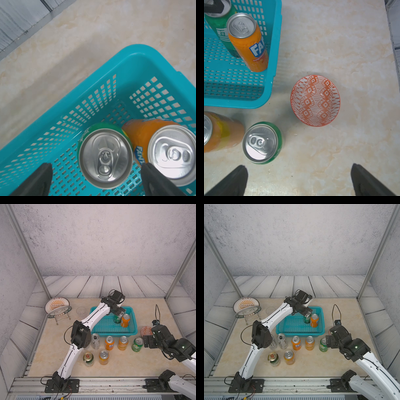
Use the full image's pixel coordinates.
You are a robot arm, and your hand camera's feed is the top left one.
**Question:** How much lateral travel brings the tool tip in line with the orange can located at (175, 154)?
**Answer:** 7.7 centimeters right

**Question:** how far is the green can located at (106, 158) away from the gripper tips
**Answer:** 1.6 centimeters

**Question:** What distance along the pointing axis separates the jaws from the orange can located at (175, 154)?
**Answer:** 0.9 centimeters

